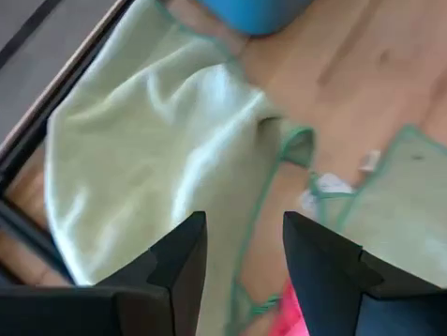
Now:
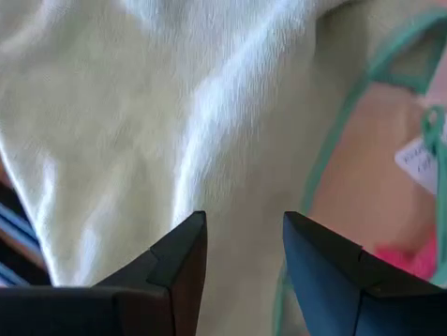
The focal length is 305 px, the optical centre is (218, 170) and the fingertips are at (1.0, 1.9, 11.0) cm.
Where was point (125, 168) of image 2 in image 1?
[137, 195]
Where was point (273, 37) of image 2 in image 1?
[237, 126]
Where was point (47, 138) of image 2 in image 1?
[86, 173]
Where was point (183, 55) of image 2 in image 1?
[184, 137]
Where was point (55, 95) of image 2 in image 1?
[96, 150]
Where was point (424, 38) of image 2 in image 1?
[304, 141]
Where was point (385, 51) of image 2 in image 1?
[286, 139]
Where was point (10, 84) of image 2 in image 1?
[71, 139]
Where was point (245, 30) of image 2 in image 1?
[222, 125]
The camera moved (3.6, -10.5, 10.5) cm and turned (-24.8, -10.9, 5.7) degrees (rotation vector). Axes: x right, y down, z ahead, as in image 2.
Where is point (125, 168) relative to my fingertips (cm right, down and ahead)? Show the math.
Same point in image 1: (137, 195)
Lens distortion: small
Corrected for the turn = (137, 195) rotated by (24.8, 10.9, -5.7) degrees = (191, 65)
Disparity in y = 65 - 168 = -103 px
Pixels from centre = 65 - 170 = -105 px
Depth = (focal length · move down - pixels from centre · move ahead) / disparity = (305 · (-10.5) - (-105) · 10.5) / (-103) = (-3202.5 - (-1102.5)) / (-103) = -2100 / (-103) = 20.4 cm
Right of the camera = (x - centre x) · depth / focal length = (125 - 218) · 20.4 / 305 = -6.2 cm
Down from the camera = (y - centre y) · depth / focal length = (168 - 170) · 20.4 / 305 = -0.1 cm
From the fingertips = (right, down, depth) - fingertips = (-6.2, -0.1, 20.4) - (1.0, 1.9, 11.0) = (-7.2, -2.0, 9.4) cm
If I closed now, would that point be between the fingertips? no
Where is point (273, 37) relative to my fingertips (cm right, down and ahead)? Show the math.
Same point in image 1: (237, 126)
Lens distortion: small
Corrected for the turn = (237, 126) rotated by (24.8, 10.9, -5.7) degrees = (294, -38)
Disparity in y = -38 - 37 = -75 px
Pixels from centre = -38 - 170 = -208 px
Depth = (focal length · move down - pixels from centre · move ahead) / disparity = (305 · (-10.5) - (-208) · 10.5) / (-75) = (-3202.5 - (-2184)) / (-75) = -1018.5 / (-75) = 13.6 cm
Right of the camera = (x - centre x) · depth / focal length = (273 - 218) · 13.6 / 305 = 2.5 cm
Down from the camera = (y - centre y) · depth / focal length = (37 - 170) · 13.6 / 305 = -5.9 cm
From the fingertips = (right, down, depth) - fingertips = (2.5, -5.9, 13.6) - (1.0, 1.9, 11.0) = (1.5, -7.8, 2.6) cm
If I closed now, would that point be between the fingertips? no
